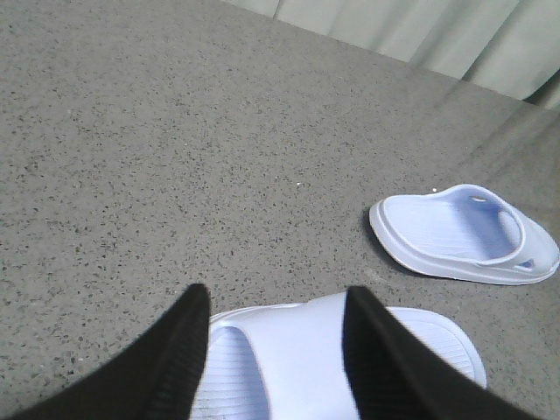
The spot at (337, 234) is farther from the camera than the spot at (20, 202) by 10.9 cm.
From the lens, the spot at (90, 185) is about 30.8 cm away.
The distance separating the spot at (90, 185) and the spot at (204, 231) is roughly 8.6 cm.
